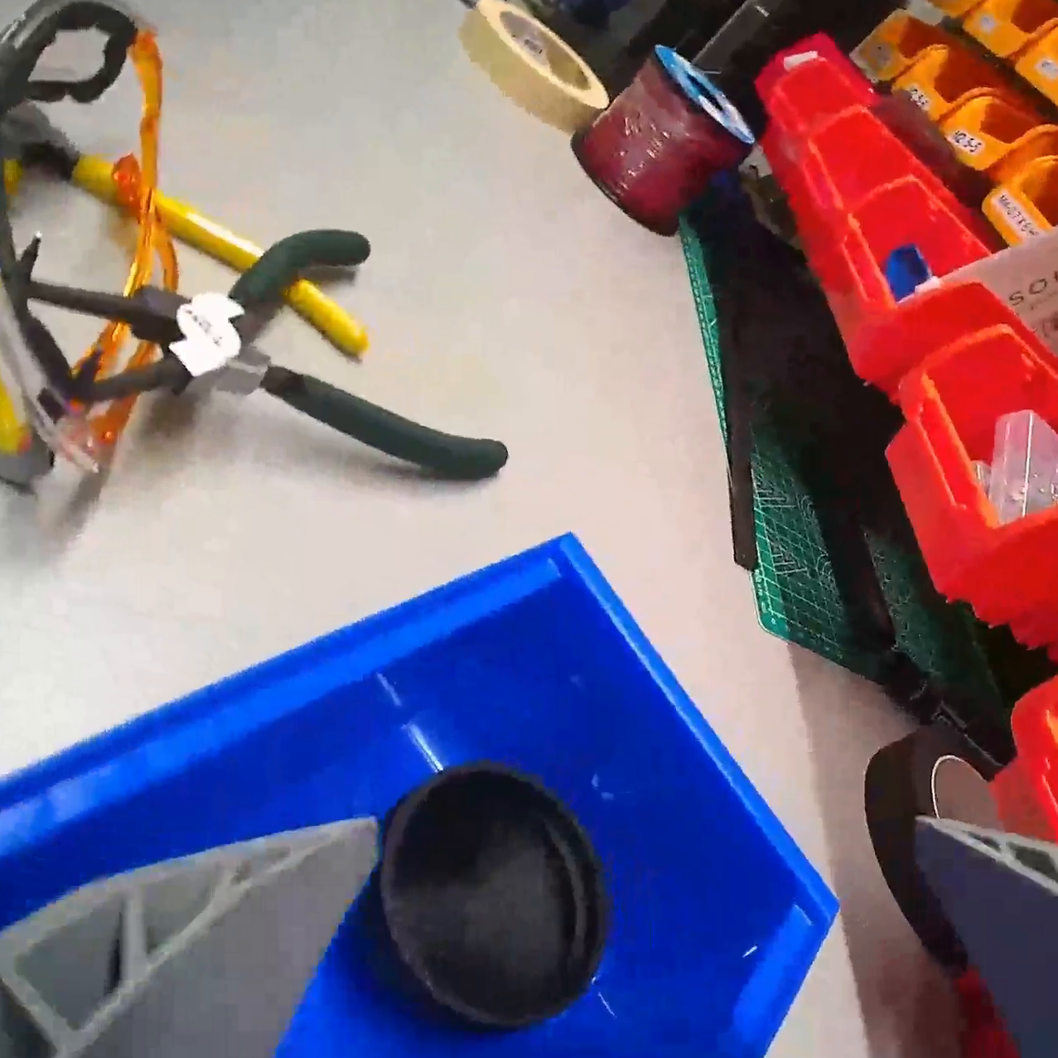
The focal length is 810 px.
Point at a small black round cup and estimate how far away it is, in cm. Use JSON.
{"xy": [490, 906], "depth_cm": 17.4}
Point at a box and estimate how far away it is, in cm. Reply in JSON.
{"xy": [293, 705], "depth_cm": 12.2}
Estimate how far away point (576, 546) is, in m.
0.180
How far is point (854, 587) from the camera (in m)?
0.436
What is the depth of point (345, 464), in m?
0.250
